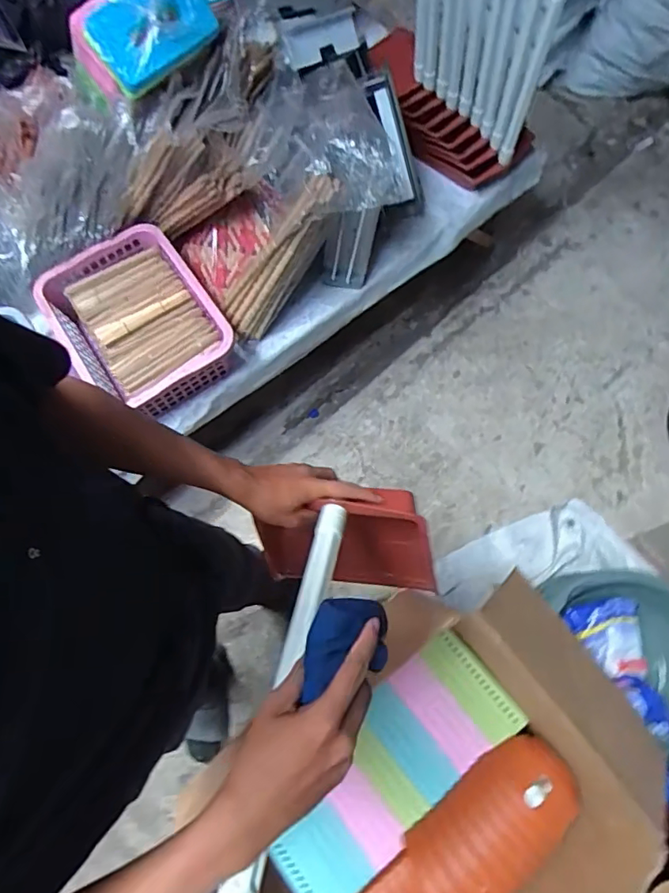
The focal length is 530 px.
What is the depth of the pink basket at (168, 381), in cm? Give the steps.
Edge pixels: (89, 248), (185, 400)
True size ≈ 40.3 cm
Size in pixels = sqrt((185 - 89)^2 + (400 - 248)^2) = 180 px
Depth = focal length * true size / size in pixels = 530 * 40.3 / 180 = 118.7 cm
